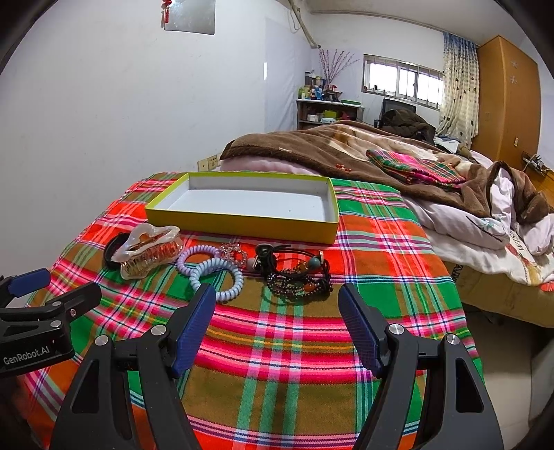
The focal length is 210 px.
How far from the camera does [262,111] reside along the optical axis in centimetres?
164.3

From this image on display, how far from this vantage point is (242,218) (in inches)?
10.15

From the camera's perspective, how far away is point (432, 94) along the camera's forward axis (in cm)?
159.7

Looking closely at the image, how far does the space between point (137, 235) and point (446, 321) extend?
0.361m

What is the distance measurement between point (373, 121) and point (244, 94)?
64.62 inches

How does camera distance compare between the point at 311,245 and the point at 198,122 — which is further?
the point at 198,122

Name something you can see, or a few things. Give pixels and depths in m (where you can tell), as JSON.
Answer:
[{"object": "black band", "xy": [110, 252]}, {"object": "empty yellow-green box", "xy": [242, 223], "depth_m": 0.263}, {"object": "plaid cloth", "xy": [277, 346], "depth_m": 0.156}, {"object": "purple coil hair tie", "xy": [197, 258]}, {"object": "pale blue coil tie", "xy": [218, 280]}]

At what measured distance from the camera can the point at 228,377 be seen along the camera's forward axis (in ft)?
0.426

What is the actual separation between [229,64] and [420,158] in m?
1.345

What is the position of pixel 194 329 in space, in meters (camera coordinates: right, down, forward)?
(-0.035, 0.042, 0.081)

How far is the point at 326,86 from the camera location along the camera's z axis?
2112 millimetres

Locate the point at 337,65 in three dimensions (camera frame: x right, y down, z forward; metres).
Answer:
(0.758, -2.056, 1.946)

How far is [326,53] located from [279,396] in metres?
3.016

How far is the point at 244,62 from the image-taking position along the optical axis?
121.6cm

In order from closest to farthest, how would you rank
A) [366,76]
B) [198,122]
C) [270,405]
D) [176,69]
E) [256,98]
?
1. [270,405]
2. [176,69]
3. [198,122]
4. [256,98]
5. [366,76]

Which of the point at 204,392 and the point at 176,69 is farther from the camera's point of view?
the point at 176,69

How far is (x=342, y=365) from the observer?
139 millimetres

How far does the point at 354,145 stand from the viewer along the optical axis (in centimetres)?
84.8
